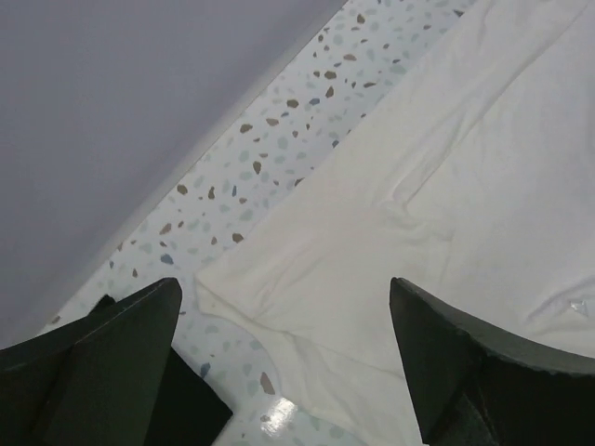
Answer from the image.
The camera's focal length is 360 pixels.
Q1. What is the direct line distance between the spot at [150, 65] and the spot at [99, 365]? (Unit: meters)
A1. The spot at [150, 65] and the spot at [99, 365] are 0.411 meters apart.

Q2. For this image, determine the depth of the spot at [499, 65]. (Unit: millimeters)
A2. The spot at [499, 65] is at a depth of 485 millimeters.

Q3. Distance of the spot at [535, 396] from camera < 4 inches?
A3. yes

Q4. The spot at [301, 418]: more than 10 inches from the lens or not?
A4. yes

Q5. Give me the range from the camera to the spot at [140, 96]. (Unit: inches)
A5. In camera coordinates, the spot at [140, 96] has a depth of 16.8 inches.

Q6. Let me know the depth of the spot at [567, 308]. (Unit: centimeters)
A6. Along the camera's viewing axis, the spot at [567, 308] is 38.2 centimeters out.

